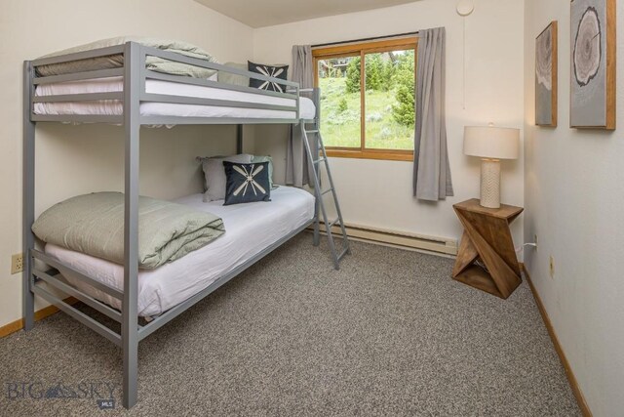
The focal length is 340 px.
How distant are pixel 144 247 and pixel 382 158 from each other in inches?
98.1

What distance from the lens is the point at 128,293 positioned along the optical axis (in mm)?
1409

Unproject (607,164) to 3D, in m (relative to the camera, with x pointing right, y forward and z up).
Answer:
(1.07, 1.21, 0.16)

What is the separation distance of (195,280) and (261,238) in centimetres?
69

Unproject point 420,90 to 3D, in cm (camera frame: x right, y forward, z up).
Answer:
(98, 304, 107)

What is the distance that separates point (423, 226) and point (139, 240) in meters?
2.57

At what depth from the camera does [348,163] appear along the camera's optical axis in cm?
356

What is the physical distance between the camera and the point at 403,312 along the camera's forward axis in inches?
86.8

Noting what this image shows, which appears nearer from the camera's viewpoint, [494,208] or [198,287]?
[198,287]

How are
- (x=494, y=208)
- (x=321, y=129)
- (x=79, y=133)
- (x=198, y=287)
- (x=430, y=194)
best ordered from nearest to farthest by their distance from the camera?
(x=198, y=287), (x=79, y=133), (x=494, y=208), (x=430, y=194), (x=321, y=129)

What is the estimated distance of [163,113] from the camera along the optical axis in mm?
1507

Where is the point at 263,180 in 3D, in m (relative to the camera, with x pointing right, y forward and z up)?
(-0.42, 2.94, 0.25)

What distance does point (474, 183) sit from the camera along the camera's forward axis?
301 centimetres

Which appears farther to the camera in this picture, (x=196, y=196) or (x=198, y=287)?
(x=196, y=196)

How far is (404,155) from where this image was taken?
329 centimetres

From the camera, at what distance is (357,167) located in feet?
11.6

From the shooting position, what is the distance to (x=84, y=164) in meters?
2.21

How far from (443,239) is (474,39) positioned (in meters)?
1.75

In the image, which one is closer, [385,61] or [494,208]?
[494,208]

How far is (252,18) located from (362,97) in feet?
4.58

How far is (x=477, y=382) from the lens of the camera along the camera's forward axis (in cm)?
157

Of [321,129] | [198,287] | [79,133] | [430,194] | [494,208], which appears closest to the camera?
[198,287]

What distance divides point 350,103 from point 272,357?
8.83ft
